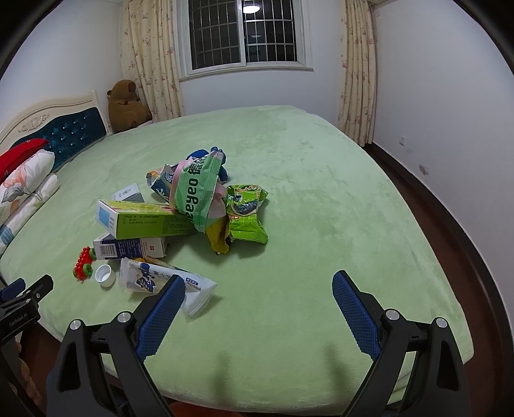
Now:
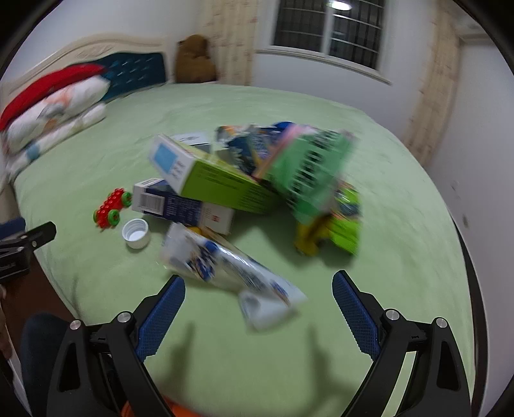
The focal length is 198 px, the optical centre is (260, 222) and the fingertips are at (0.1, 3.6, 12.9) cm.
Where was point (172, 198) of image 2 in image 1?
[119, 243]
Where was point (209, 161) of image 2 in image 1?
[130, 210]
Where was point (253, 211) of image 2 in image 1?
[176, 234]
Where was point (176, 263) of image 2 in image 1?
[131, 286]
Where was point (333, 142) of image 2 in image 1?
[202, 166]
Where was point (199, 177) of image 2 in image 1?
[124, 224]
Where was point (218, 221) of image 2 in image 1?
[154, 249]
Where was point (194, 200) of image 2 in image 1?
[134, 239]
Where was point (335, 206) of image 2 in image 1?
[232, 209]
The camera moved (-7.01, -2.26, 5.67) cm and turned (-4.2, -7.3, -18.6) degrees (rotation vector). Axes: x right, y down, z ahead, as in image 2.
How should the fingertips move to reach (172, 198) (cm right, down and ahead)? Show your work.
Match in image 1: (119, 243)
Lens distortion: too large to triangulate
Depth by eye ≈ 18.9 cm
Right of the camera ≈ -9.1 cm
Down from the camera ≈ -2.5 cm
From the fingertips = (right, down, depth) − fingertips = (-9.1, -2.5, 18.9) − (0.1, 3.6, 12.9) = (-9.2, -6.1, 6.0) cm
Would closing now pinch that exact spot? no
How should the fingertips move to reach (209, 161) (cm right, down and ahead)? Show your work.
Match in image 1: (130, 210)
Lens distortion: too large to triangulate
Depth by eye ≈ 14.5 cm
Right of the camera ≈ -3.9 cm
Down from the camera ≈ -4.8 cm
From the fingertips = (right, down, depth) − fingertips = (-3.9, -4.8, 14.5) − (0.1, 3.6, 12.9) = (-4.0, -8.4, 1.6) cm
Would closing now pinch that exact spot? no
